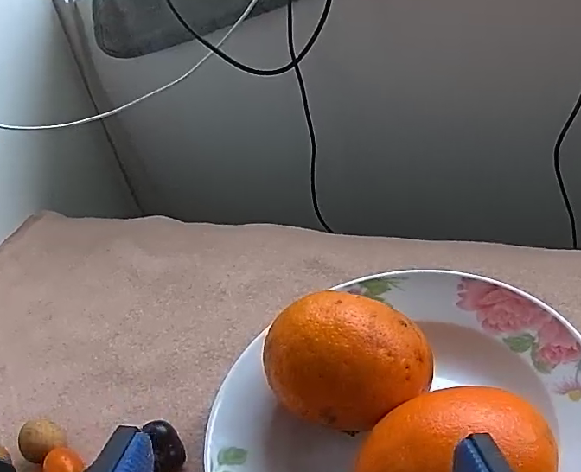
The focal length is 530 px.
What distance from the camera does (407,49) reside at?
0.405 metres

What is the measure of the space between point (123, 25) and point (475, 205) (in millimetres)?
385

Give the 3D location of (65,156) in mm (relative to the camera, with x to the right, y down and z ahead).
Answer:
(-250, -94, 554)

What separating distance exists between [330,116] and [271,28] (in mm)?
95

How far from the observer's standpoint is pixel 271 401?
24.5cm

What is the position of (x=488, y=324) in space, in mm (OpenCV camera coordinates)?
(98, 42, 249)

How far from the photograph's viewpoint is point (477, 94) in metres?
0.403

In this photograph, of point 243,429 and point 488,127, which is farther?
point 488,127

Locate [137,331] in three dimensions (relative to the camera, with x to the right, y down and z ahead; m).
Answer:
(-0.101, 0.061, 0.337)

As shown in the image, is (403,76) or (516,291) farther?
(403,76)

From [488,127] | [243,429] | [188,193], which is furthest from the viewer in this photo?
[188,193]

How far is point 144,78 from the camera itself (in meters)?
0.533

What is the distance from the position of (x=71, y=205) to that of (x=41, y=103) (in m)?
0.122

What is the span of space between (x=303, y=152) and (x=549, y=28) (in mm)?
251

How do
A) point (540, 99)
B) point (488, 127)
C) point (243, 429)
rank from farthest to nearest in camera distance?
point (488, 127)
point (540, 99)
point (243, 429)

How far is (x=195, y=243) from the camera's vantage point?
15.59 inches

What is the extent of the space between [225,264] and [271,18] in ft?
0.730

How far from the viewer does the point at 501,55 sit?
0.377m

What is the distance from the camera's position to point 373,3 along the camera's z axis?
0.394m

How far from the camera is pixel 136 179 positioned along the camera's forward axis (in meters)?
0.634

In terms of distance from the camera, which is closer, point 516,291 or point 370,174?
point 516,291

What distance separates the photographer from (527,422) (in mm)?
160

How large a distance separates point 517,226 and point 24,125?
1.626ft
